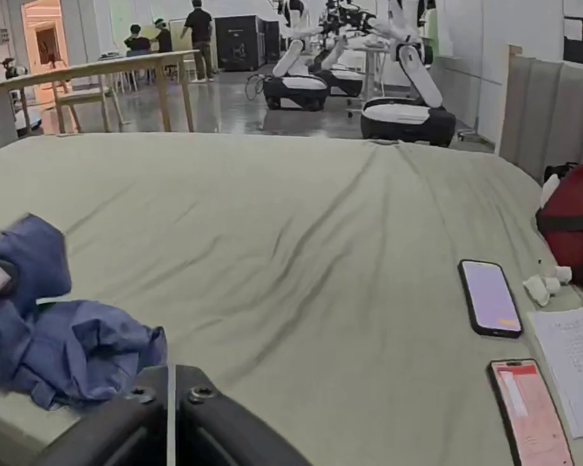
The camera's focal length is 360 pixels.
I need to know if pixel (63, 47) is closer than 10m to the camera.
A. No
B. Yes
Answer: B. Yes
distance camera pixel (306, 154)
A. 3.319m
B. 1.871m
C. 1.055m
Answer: C. 1.055m
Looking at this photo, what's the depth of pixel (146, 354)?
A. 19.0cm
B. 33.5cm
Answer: B. 33.5cm
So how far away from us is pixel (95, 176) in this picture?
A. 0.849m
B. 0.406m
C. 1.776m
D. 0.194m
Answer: A. 0.849m
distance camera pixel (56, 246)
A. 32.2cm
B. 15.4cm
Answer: A. 32.2cm
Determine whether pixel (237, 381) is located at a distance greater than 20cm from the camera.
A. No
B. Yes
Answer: B. Yes
